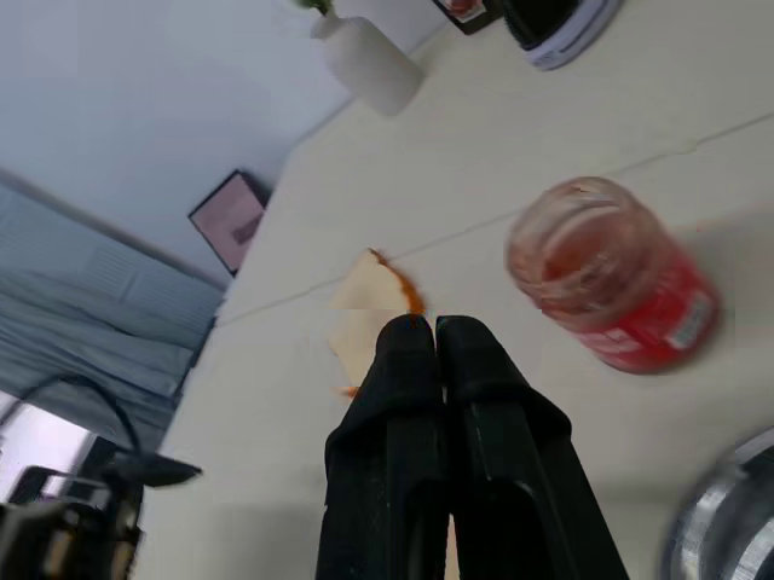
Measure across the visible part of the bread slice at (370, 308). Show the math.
Actual size: about 9.3 cm
Opposite edges: (334, 351), (401, 273)
Size in the image = sqrt((401 - 334)^2 + (351 - 273)^2) = 103 px
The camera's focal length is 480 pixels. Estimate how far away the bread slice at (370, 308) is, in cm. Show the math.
Distance = focal length * actual size / size in the image = 480 * 9.3 / 103 = 43.3 cm
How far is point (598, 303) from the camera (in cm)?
18.3
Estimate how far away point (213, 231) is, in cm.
127.3
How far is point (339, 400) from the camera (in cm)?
40.5
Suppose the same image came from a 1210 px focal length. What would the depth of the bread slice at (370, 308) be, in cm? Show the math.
Distance = focal length * actual size / size in the image = 1210 * 9.3 / 103 = 109.3 cm
